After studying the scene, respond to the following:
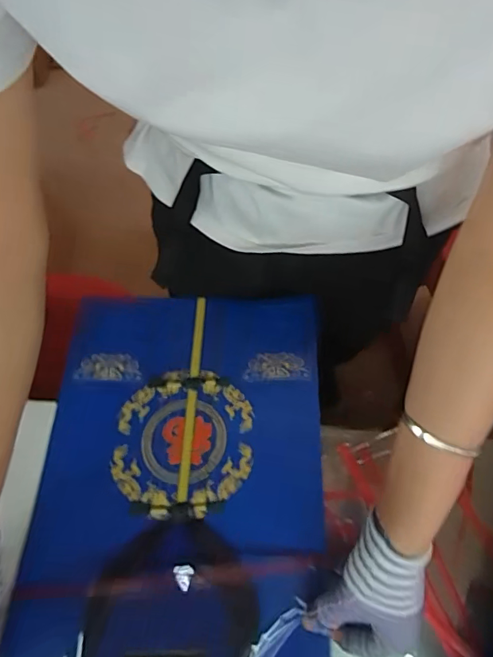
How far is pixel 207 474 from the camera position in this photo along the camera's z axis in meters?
0.49

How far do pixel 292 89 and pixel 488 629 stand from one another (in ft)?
1.58

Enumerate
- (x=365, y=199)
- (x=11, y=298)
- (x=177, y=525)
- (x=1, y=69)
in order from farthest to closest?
(x=177, y=525) > (x=365, y=199) > (x=11, y=298) > (x=1, y=69)

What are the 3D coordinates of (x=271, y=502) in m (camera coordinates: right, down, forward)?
(0.027, 0.169, 0.473)

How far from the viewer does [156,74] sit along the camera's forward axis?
0.704 ft

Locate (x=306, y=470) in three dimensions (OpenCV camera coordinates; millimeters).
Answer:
(63, 142, 479)

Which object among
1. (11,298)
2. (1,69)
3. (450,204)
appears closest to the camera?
(1,69)

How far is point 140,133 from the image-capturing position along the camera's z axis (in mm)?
429

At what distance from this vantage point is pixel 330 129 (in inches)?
8.52

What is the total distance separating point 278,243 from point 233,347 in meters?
0.16

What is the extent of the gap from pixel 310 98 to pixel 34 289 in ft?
0.78

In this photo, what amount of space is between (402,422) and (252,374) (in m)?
0.21

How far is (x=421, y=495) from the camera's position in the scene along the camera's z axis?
1.109 feet

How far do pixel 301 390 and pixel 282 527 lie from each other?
135mm

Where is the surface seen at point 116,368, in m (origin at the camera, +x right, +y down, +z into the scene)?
(-0.145, 0.042, 0.541)

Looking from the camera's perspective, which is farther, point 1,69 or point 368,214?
point 368,214

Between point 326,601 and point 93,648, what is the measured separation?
20.3 cm

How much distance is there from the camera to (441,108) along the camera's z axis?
0.19 meters

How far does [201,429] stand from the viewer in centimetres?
50.9

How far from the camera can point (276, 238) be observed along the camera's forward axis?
1.369 ft

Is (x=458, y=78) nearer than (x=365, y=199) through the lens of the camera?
Yes

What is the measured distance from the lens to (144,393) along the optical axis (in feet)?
1.74

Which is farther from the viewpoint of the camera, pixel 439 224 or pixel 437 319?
pixel 439 224
